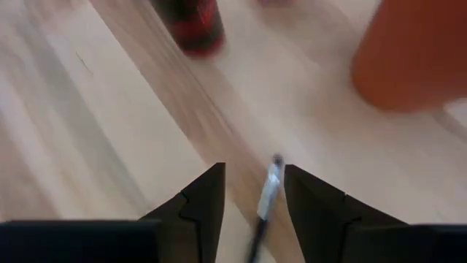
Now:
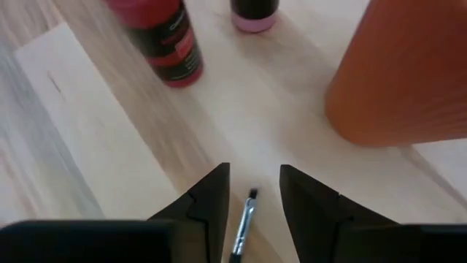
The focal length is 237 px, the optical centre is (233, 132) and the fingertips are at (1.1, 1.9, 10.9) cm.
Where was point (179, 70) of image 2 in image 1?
[201, 38]
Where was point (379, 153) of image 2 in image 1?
[409, 119]
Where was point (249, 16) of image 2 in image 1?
out of view
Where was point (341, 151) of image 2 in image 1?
[369, 120]
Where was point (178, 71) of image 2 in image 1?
[200, 39]
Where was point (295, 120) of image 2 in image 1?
[320, 91]
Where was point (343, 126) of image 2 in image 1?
[371, 92]
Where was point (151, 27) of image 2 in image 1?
out of view
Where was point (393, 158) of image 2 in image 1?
[424, 124]
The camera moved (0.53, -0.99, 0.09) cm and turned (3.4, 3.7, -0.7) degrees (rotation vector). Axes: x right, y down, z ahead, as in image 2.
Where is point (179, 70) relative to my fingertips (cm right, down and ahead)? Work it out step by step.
Match in image 1: (201, 38)
Lens distortion: small
Without the rotation = (201, 38) rotated by (-3.4, -3.7, 0.7) degrees = (187, 53)
Disparity in y = 53 − 70 = -17 px
Pixels from centre = 53 − 132 = -79 px
Depth = (focal length × move down − pixels from centre × move ahead) ÷ disparity = (237 × (-0.99) − (-79) × 0.09) ÷ (-17) = (-234.63 − (-7.11)) ÷ (-17) = -227.52 ÷ (-17) = 13.4 cm
Right of the camera = (x − centre x) × depth ÷ focal length = (179 − 233) × 13.4 ÷ 237 = -3.1 cm
Down from the camera = (y − centre y) × depth ÷ focal length = (70 − 132) × 13.4 ÷ 237 = -3.5 cm
Offset = (right, down, depth) − fingertips = (-3.1, -3.5, 13.4) − (1.1, 1.9, 10.9) = (-4.2, -5.4, 2.5) cm
Would closing now pinch that exact spot? no
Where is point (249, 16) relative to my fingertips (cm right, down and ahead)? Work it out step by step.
Match in image 1: out of view, so can't triangulate
Estimated depth ≈ 15.5 cm
Right of the camera = (x − centre x) × depth ÷ focal length = (249 − 233) × 15.5 ÷ 237 = 1.0 cm
Down from the camera = (y − centre y) × depth ÷ focal length = (16 − 132) × 15.5 ÷ 237 = -7.6 cm
Offset = (right, down, depth) − fingertips = (1.0, -7.6, 15.5) − (1.1, 1.9, 10.9) = (-0.1, -9.5, 4.6) cm
Would closing now pinch that exact spot? no
